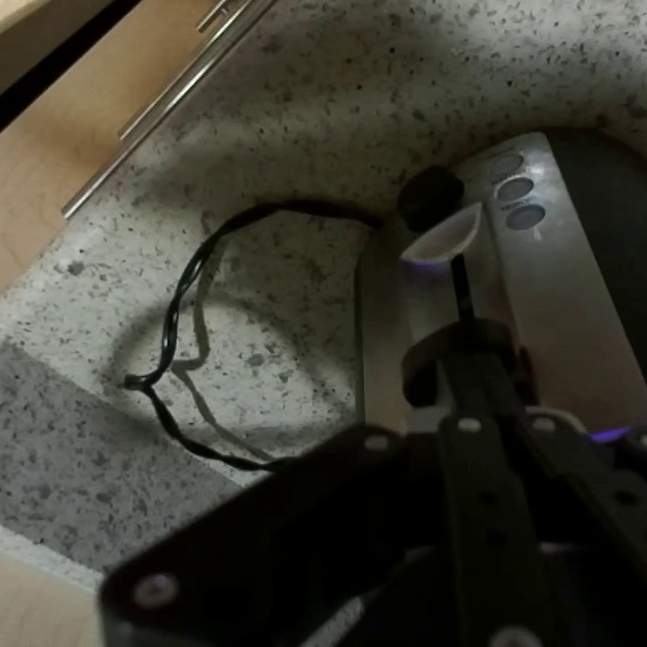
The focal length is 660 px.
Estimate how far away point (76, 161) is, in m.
0.546
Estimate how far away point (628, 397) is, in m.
0.167
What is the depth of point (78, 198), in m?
0.419
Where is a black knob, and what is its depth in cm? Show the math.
Position in the image: (431, 194)
Edges: (401, 216), (458, 178)
Span in the image = √((458 − 401)² + (216 − 178)²) = 69 px
Actual span ≈ 2.8 cm
Distance from the camera = focal length × actual span ÷ span in the image = 660 × 2.8 ÷ 69 = 26.8 cm
